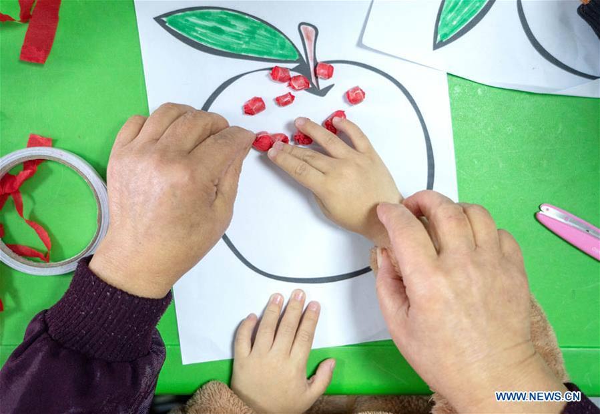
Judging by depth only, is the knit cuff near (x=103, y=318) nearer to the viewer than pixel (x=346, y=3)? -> yep
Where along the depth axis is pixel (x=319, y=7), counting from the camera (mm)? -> 576 millimeters
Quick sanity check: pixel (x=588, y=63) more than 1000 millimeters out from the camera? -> nope
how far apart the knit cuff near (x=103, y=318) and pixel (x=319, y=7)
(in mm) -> 271 millimeters
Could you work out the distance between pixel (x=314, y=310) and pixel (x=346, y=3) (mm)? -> 227 millimeters
